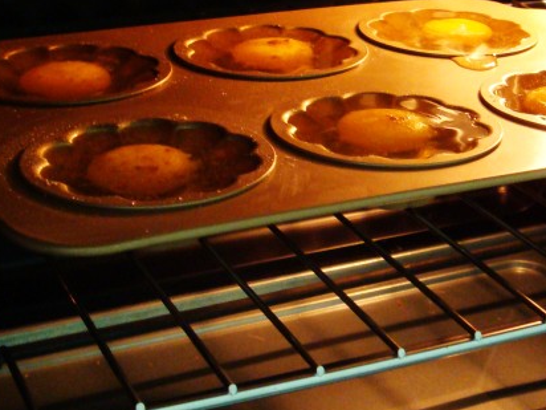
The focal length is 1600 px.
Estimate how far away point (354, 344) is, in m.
0.733
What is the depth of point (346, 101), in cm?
63.1
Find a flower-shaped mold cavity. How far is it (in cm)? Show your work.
Position in the image: (146, 163)
Edge pixels: (21, 169), (273, 161)
Size in pixels = √((273 - 21)² + (169 - 161)²) = 252 px
Actual size ≈ 9.1 cm
Depth = focal length · actual size / size in pixels = 1600 · 9.1 / 252 = 57.8 cm
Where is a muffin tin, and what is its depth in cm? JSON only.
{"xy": [253, 124], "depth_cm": 61.1}
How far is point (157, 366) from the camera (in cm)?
71.2
